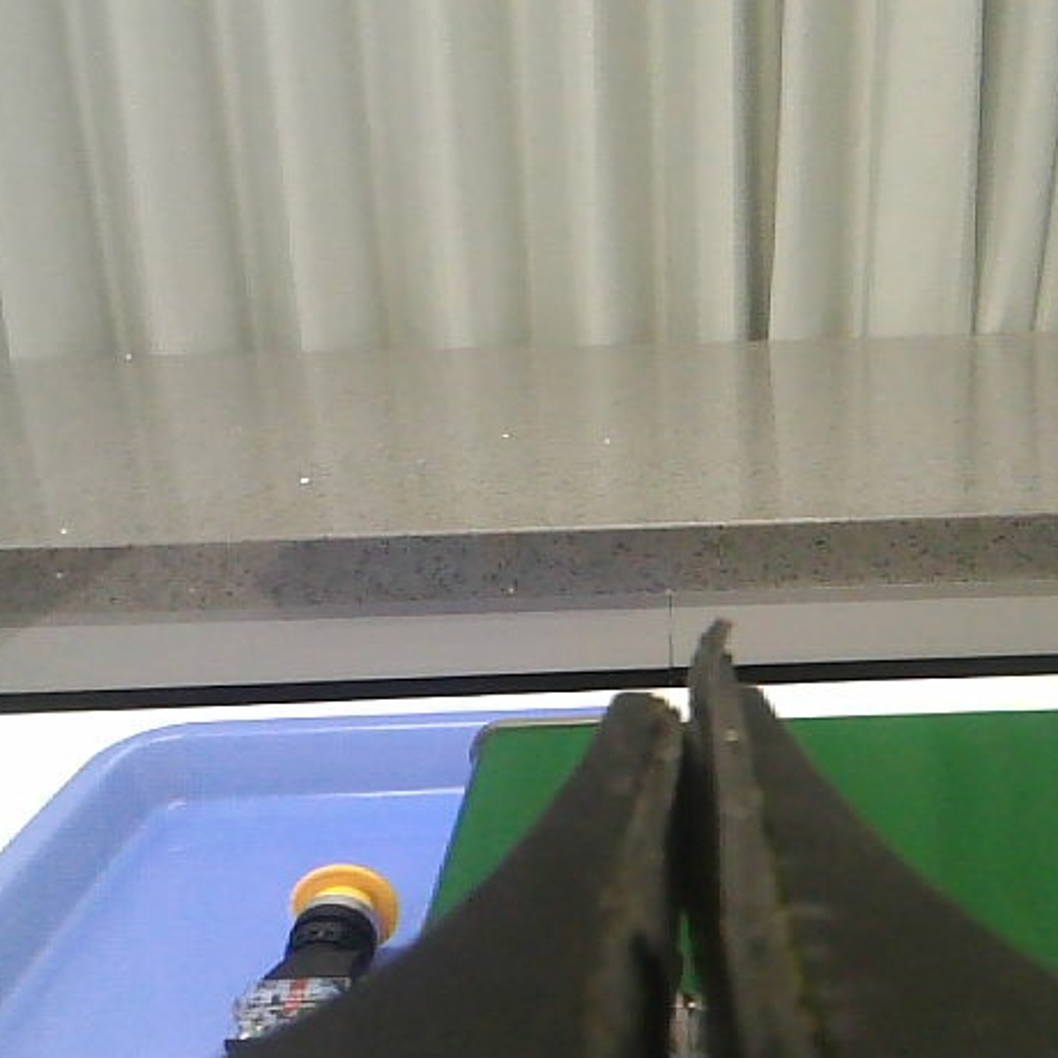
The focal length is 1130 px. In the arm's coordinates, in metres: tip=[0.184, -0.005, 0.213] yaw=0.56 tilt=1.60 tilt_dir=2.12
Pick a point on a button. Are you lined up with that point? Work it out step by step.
Button: pixel (318, 944)
Spot straight below the gripper: below the picture
Error right in the picture ≈ -0.113 m
Error up in the picture ≈ 0.208 m
Picture right, in the arm's axes = (cos(yaw), sin(yaw)) = (cos(0.56), sin(0.56)) = (0.847, 0.531)
Picture up, in the arm's axes = (-sin(yaw), cos(yaw)) = (-0.531, 0.847)
Move = error right × picture right + error up × picture up = -0.113 × (0.847, 0.531) + 0.208 × (-0.531, 0.847) = (-0.206, 0.116) m
New position = tip + move = (0.184, -0.005) + (-0.206, 0.116) = (-0.022, 0.111) m
Distance to move = √((-0.206)² + 0.116²) = 0.236 m
Lined up (within 0.02 m)? 0.236 ≥ 0.02, so no
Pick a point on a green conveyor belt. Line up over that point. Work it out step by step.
Green conveyor belt: pixel (1052, 831)
Spot straight below the gripper: below the picture
Error right in the picture ≈ 0.124 m
Error up in the picture ≈ 0.210 m
Picture right, in the arm's axes = (cos(yaw), sin(yaw)) = (cos(0.56), sin(0.56)) = (0.847, 0.531)
Picture up, in the arm's axes = (-sin(yaw), cos(yaw)) = (-0.531, 0.847)
Move = error right × picture right + error up × picture up = 0.124 × (0.847, 0.531) + 0.210 × (-0.531, 0.847) = (-0.006, 0.244) m
New position = tip + move = (0.184, -0.005) + (-0.006, 0.244) = (0.178, 0.239) m
Distance to move = √((-0.006)² + 0.244²) = 0.244 m
Lined up already (within 0.02 m)? 0.244 ≥ 0.02, so no
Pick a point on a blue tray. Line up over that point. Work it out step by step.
Blue tray: pixel (109, 923)
Spot straight below the gripper: below the picture
Error right in the picture ≈ -0.209 m
Error up in the picture ≈ 0.262 m
Picture right, in the arm's axes = (cos(yaw), sin(yaw)) = (cos(0.56), sin(0.56)) = (0.847, 0.531)
Picture up, in the arm's axes = (-sin(yaw), cos(yaw)) = (-0.531, 0.847)
Move = error right × picture right + error up × picture up = -0.209 × (0.847, 0.531) + 0.262 × (-0.531, 0.847) = (-0.316, 0.111) m
New position = tip + move = (0.184, -0.005) + (-0.316, 0.111) = (-0.132, 0.106) m
Distance to move = √((-0.316)² + 0.111²) = 0.335 m
Lined up already (within 0.02 m)? 0.335 ≥ 0.02, so no
